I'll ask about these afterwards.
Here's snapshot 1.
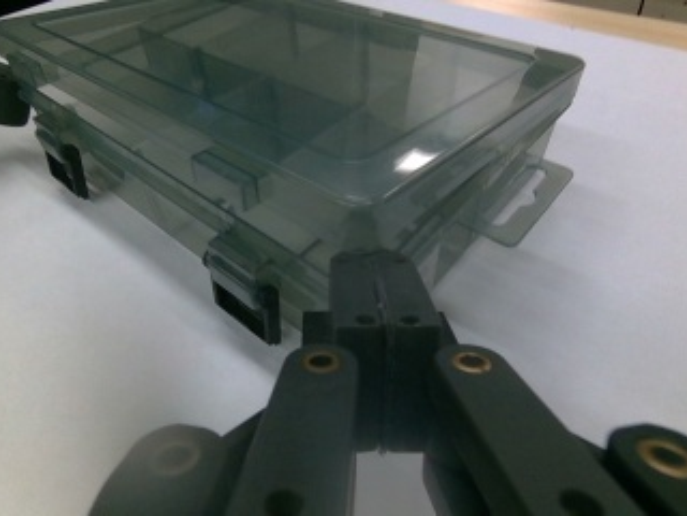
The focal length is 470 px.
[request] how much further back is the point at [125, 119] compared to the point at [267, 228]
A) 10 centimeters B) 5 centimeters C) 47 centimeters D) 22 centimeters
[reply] B
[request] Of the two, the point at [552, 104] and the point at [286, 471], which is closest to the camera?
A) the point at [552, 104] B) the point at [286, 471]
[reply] B
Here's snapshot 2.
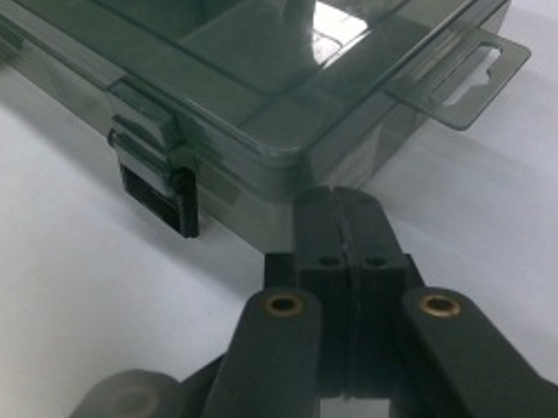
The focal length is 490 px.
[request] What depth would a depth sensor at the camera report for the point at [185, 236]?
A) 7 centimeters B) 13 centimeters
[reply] B
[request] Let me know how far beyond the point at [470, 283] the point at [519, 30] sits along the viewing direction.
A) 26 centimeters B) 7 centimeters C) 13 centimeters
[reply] B
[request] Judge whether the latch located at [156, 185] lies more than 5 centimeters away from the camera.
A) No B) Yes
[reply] B
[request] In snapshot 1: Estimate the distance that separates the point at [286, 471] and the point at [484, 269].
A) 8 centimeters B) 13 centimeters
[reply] B
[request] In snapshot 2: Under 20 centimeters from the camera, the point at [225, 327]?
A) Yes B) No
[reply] A
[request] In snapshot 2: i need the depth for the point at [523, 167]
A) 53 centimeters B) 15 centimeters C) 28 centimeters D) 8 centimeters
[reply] B
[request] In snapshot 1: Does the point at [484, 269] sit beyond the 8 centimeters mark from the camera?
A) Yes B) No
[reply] A
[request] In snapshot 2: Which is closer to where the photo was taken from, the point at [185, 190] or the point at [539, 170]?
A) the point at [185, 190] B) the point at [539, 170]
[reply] A
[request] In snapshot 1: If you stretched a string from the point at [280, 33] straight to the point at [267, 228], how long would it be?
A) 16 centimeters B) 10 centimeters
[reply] A
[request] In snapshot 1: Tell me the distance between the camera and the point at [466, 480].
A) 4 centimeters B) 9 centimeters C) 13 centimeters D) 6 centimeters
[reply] D
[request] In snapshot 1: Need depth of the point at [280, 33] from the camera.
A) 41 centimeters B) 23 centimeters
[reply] B
